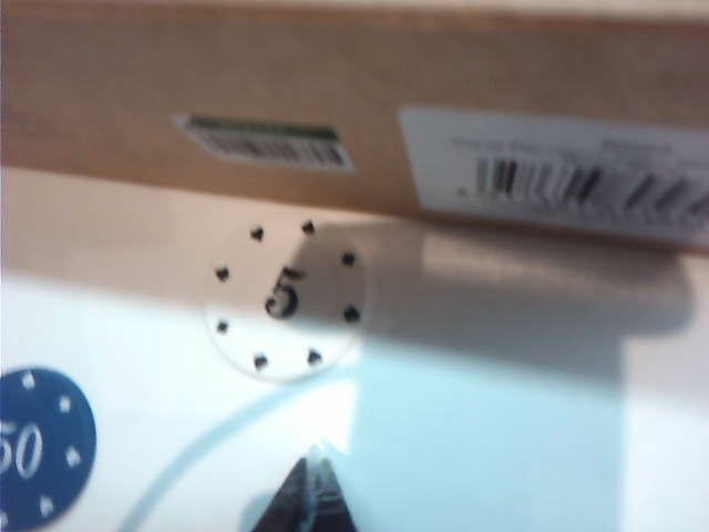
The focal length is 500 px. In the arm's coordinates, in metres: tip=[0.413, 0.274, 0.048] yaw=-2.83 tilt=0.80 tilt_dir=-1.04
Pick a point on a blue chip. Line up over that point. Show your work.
Blue chip: at (48, 451)
Where the gripper would land: (330, 452)
Offset right in the picture ≈ -0.068 m
Offset up in the picture ≈ -0.003 m
Picture right, in the arm's axes = (cos(yaw), sin(yaw)) = (cos(-2.83), sin(-2.83)) = (-0.952, -0.307)
Picture up, in the arm's axes = (-sin(yaw), cos(yaw)) = (0.307, -0.952)
Move = offset right × picture right + offset up × picture up = -0.068 × (-0.952, -0.307) + (-0.003) × (0.307, -0.952) = (0.064, 0.024) m
Target = tip + move = (0.413, 0.274) + (0.064, 0.024) = (0.477, 0.298) m
Distance to move = √(0.064² + 0.024²) = 0.068 m
Lined up before the move (within 0.02 m)? 0.068 ≥ 0.02, so no
